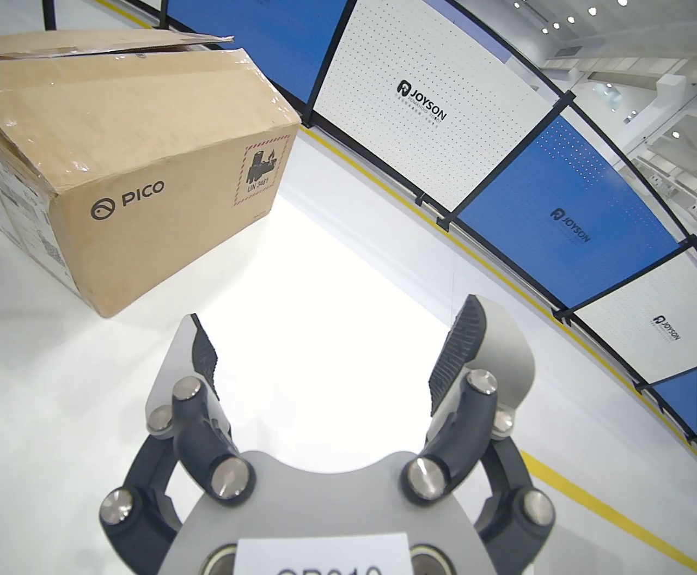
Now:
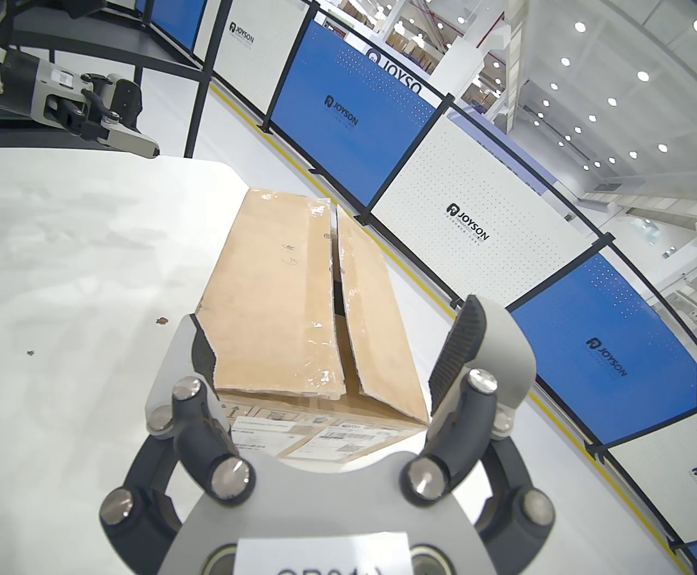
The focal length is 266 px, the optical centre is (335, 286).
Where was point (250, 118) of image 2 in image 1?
[144, 20]
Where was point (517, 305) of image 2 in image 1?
[481, 189]
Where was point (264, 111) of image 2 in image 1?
[159, 7]
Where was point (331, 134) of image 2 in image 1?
[247, 16]
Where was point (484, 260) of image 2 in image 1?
[445, 145]
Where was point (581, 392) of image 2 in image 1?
[544, 261]
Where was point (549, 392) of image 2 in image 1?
[514, 269]
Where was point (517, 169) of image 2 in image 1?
[470, 29]
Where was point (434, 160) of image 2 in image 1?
[376, 31]
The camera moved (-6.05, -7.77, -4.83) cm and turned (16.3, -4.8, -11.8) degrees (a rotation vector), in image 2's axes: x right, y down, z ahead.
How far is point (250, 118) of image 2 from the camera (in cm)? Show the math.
Same point in image 1: (144, 20)
Lens distortion: too large to triangulate
Depth: about 256.5 cm
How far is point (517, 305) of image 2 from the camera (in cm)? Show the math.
Same point in image 1: (481, 189)
Lens distortion: too large to triangulate
Depth: about 207.7 cm
